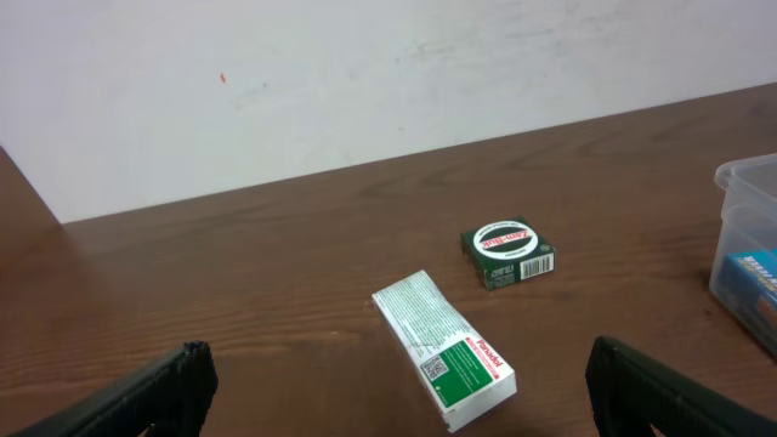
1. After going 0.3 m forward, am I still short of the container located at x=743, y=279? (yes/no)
no
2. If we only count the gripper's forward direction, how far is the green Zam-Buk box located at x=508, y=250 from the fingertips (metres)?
0.222 m
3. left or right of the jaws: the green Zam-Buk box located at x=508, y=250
right
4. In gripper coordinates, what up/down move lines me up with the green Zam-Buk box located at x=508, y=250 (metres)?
down: 0.101 m
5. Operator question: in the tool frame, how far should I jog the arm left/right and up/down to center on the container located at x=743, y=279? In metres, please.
right: 0.229 m, down: 0.074 m
